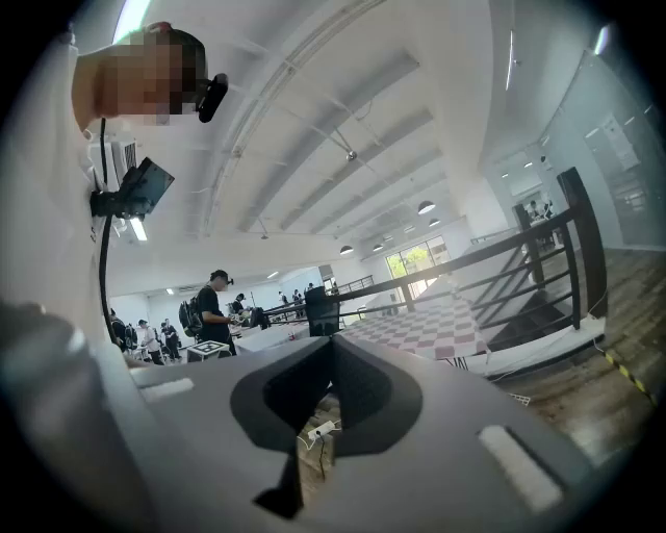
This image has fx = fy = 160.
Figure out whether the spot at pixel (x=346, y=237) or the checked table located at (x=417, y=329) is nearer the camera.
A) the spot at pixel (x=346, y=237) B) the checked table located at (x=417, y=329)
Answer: B
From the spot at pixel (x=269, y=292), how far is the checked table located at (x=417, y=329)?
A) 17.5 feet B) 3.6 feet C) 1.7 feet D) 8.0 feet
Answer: A
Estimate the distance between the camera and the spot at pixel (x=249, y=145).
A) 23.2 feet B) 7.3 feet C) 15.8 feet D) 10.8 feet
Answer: B
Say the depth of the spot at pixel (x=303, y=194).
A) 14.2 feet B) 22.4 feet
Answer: A
